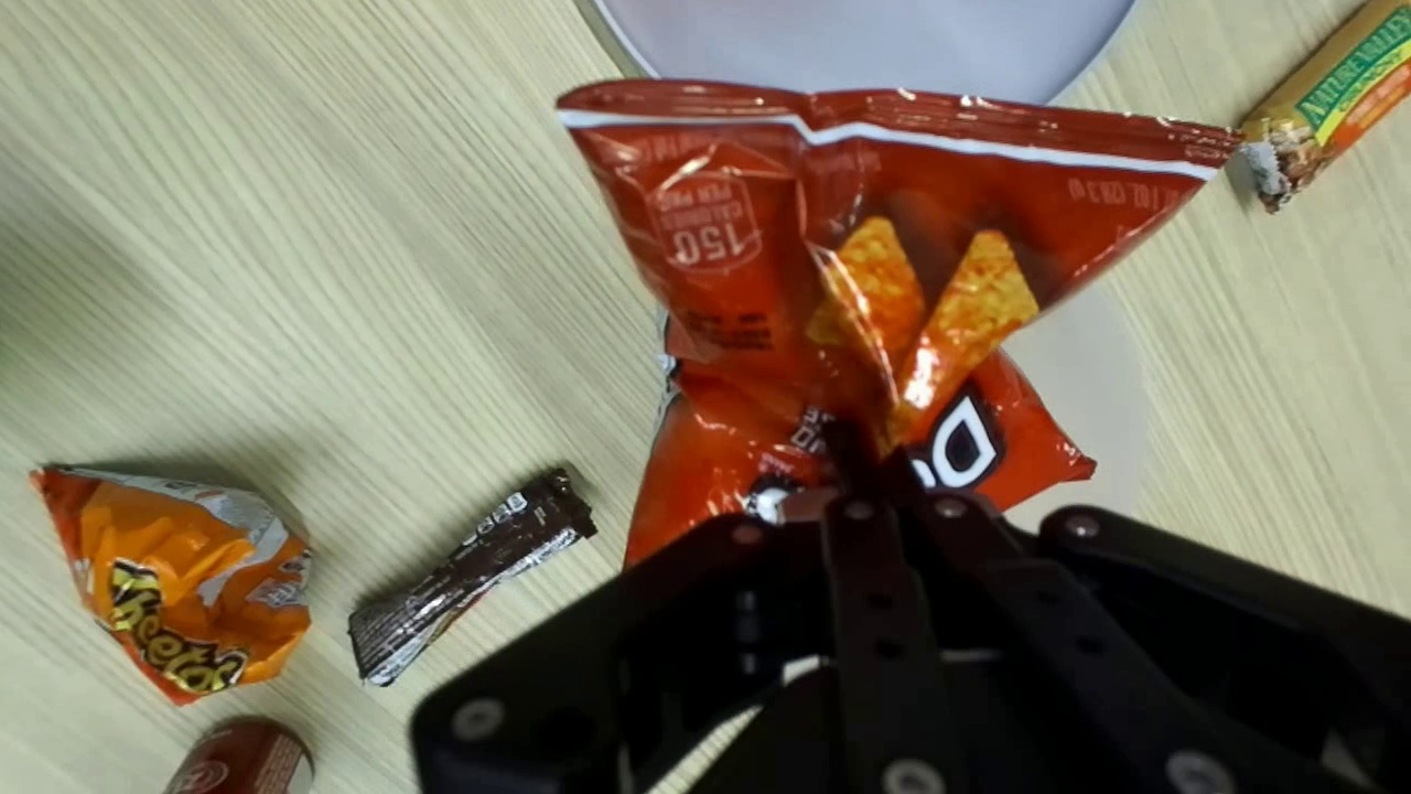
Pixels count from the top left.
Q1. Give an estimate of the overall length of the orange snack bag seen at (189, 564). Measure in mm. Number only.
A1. 106

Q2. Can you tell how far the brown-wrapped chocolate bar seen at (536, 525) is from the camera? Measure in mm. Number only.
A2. 365

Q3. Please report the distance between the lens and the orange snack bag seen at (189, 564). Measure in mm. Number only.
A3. 311

